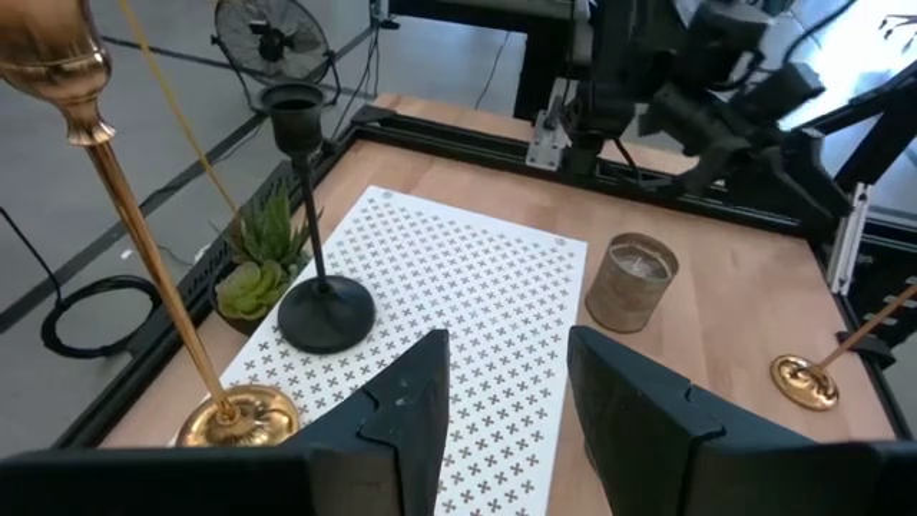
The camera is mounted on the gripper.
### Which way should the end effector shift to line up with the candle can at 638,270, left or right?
Right, no doubt.

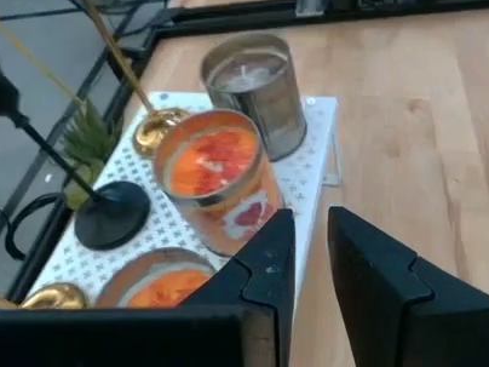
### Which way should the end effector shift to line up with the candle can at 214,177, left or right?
Left, no doubt.

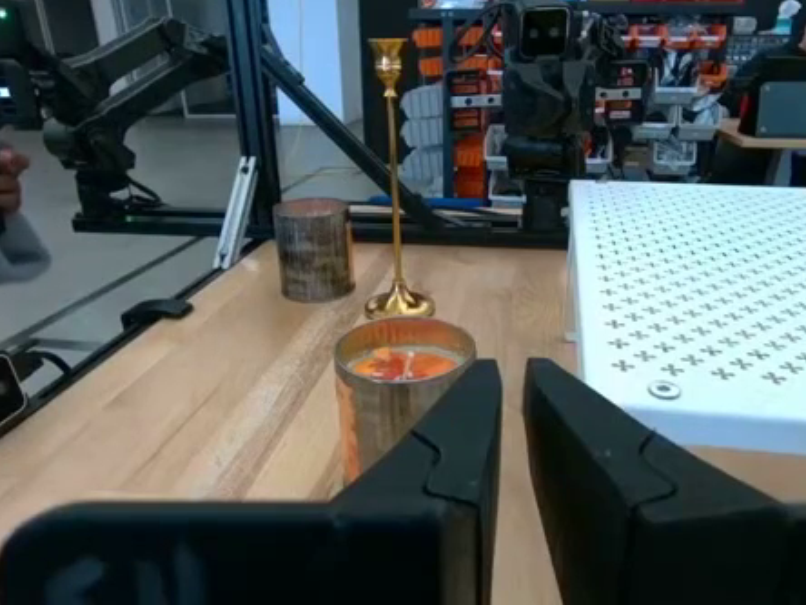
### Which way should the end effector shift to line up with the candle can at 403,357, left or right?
Left, no doubt.

